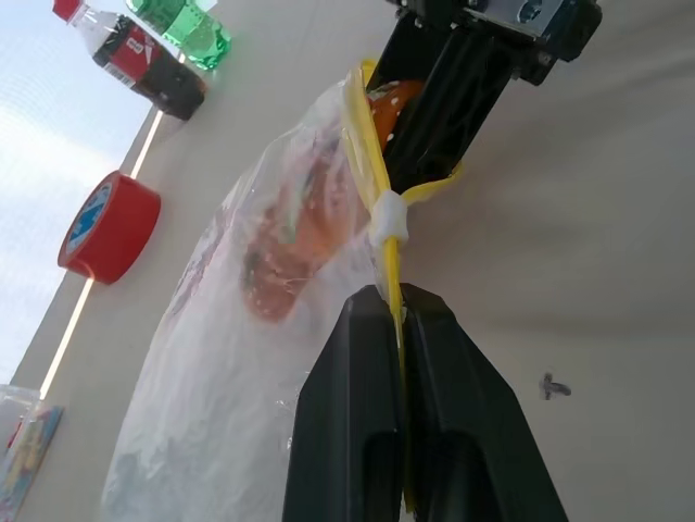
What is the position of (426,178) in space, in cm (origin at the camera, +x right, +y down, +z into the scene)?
(2.7, -2.9, 14.5)

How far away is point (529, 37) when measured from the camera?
11.9 centimetres

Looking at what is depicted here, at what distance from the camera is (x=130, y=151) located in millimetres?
626

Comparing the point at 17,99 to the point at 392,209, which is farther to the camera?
the point at 17,99

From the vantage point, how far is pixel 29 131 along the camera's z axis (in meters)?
0.67

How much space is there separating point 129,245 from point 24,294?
38.2cm

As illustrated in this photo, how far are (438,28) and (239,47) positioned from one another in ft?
1.47

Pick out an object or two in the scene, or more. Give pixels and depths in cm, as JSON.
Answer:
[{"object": "yellow strip", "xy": [388, 258], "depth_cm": 8.7}]

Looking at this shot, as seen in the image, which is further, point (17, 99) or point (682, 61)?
point (17, 99)

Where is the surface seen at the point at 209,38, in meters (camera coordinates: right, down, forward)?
(-0.165, -0.271, 0.510)

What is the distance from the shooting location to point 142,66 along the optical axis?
0.44 meters

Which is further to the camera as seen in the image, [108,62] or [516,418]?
[108,62]

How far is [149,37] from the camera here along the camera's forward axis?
445 millimetres

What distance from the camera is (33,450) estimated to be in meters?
0.33

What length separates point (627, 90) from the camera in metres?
0.15

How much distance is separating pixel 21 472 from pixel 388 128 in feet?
1.24

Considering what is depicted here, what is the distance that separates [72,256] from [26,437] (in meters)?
0.16

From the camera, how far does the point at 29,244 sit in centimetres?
65.9
